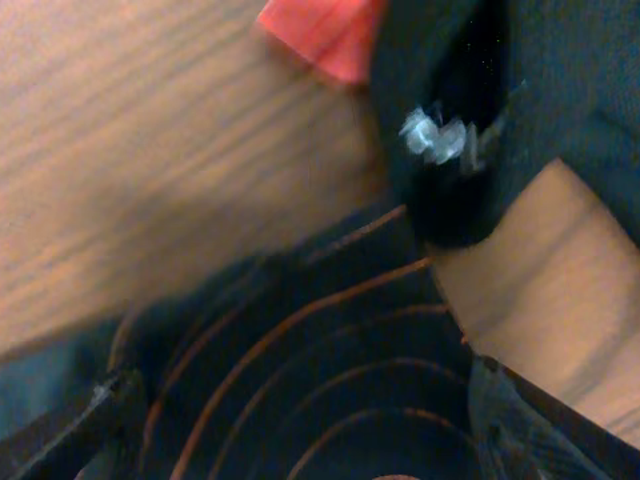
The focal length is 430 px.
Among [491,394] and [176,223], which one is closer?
[491,394]

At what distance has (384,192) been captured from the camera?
0.360ft

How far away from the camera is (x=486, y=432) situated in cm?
8.5

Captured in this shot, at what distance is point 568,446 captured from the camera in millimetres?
64

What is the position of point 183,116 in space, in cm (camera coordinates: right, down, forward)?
(-3.7, -3.3, 11.4)

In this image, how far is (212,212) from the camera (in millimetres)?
109

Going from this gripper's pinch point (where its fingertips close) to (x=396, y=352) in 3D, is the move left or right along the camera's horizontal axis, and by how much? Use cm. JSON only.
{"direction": "right", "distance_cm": 2.1}

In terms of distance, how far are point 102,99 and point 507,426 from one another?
122 mm

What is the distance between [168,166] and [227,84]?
0.03m

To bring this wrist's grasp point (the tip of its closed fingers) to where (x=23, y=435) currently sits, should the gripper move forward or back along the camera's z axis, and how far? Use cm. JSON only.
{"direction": "back", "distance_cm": 3.2}

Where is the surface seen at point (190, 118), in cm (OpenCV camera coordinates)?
(-3.5, -3.3, 11.4)

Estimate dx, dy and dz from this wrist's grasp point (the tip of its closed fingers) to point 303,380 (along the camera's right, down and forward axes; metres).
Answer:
(0.000, -0.002, 0.005)

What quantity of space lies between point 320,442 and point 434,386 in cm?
2.9

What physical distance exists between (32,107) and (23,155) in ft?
0.05

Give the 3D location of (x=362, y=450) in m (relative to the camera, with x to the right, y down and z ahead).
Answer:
(0.009, 0.047, 0.097)

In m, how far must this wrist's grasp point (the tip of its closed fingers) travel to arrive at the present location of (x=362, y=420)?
0.01

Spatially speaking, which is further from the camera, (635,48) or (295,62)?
(295,62)

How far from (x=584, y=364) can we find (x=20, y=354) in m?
0.13

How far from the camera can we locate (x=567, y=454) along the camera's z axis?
63 millimetres

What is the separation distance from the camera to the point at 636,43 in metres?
0.10

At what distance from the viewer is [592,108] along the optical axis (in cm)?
10.2

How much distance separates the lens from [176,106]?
4.52 inches

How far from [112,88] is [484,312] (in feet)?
0.37

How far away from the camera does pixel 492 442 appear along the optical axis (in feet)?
0.27

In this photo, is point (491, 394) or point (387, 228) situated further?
point (387, 228)
